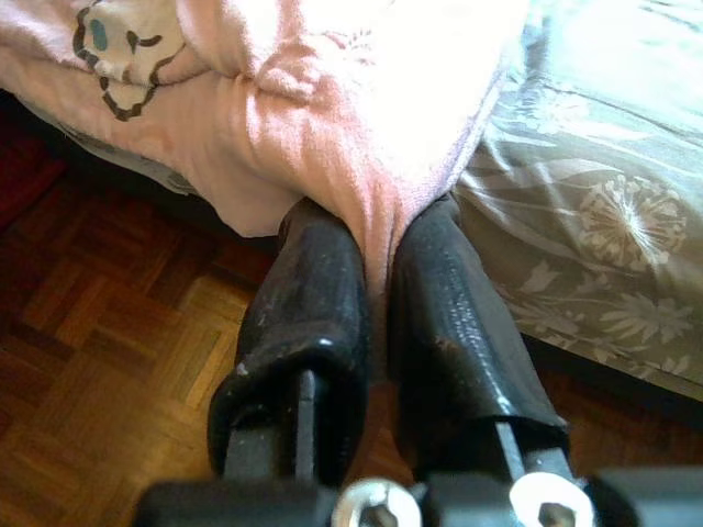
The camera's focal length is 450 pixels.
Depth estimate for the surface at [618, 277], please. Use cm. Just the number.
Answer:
39.9
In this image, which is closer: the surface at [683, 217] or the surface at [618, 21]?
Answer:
surface at [683, 217]
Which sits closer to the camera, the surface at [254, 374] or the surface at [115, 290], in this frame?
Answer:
surface at [254, 374]
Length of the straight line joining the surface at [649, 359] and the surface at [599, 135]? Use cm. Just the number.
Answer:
25.8
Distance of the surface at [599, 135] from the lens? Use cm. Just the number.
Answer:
38.4
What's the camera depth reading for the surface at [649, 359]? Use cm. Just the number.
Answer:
47.2
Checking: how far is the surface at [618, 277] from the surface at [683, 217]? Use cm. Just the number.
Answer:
7.0
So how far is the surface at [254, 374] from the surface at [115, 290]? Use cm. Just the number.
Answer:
80.5
